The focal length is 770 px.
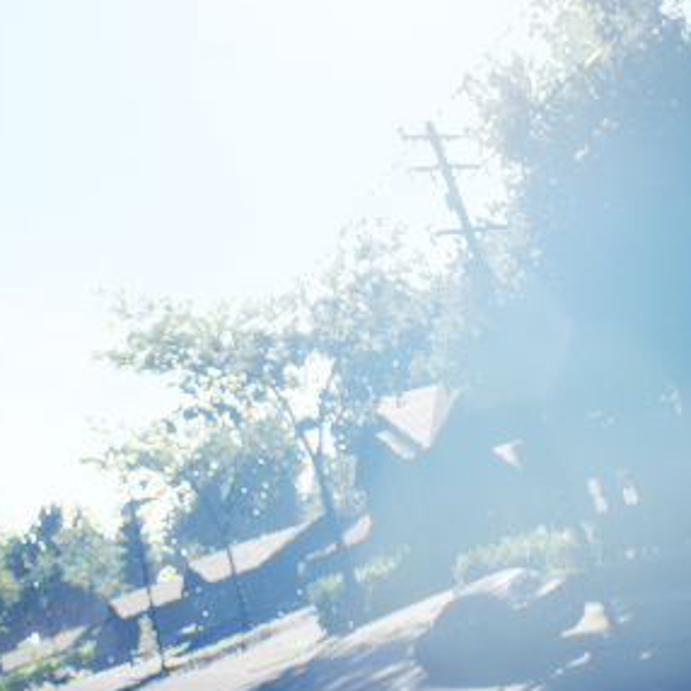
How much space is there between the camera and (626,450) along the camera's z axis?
100 feet

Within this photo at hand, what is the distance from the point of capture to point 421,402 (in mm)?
51276

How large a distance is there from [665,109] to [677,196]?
2.77m

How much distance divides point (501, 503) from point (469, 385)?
63.6 ft

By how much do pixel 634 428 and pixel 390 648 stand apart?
10479 mm

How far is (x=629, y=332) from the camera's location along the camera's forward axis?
61.5ft

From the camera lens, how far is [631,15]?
47.9 feet

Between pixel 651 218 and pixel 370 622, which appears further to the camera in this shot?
pixel 370 622

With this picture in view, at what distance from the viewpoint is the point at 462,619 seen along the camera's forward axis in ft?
59.7

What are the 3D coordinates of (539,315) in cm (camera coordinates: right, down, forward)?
(426, -69, 1619)

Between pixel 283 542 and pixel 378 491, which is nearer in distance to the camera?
pixel 378 491

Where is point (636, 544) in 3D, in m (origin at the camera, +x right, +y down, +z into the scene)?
(7.48, 4.95, 19.47)

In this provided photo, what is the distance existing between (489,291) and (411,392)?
123ft

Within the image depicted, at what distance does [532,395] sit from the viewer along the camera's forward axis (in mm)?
16868

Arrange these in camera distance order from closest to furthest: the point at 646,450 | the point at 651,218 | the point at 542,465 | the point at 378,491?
the point at 651,218, the point at 646,450, the point at 542,465, the point at 378,491

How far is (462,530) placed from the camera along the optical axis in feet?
136

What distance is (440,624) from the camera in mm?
18960

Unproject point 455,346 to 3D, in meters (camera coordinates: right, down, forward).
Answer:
(3.16, -0.06, 21.16)

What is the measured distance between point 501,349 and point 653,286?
5.08 meters

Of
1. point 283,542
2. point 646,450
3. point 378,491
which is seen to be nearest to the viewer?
point 646,450

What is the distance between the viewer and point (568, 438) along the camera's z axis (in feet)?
116

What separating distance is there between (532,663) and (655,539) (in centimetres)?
458
